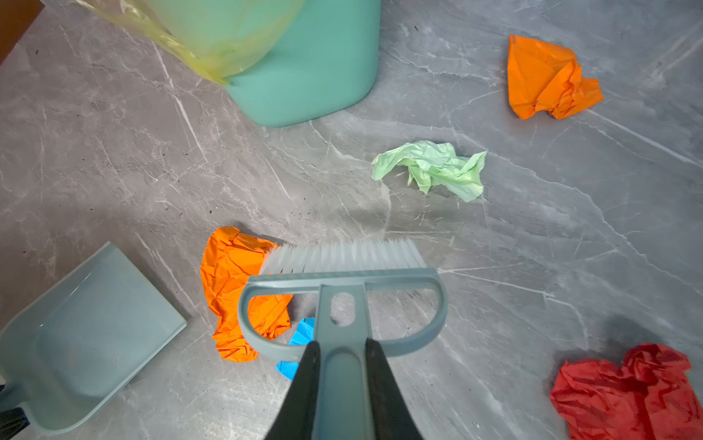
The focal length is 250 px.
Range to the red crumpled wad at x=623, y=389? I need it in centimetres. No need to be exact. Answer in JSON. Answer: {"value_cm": 18}
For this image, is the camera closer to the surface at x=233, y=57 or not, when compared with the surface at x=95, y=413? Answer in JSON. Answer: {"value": true}
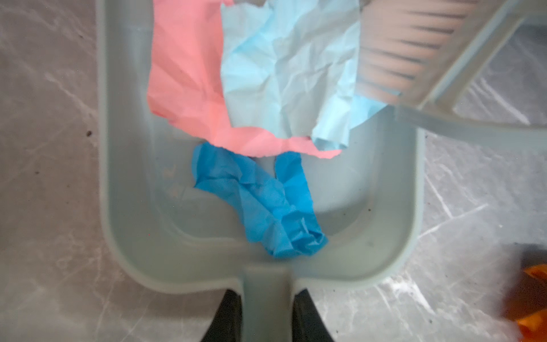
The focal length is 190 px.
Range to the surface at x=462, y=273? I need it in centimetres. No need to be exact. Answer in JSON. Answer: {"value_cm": 11}
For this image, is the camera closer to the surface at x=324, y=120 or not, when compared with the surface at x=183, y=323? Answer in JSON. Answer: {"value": true}
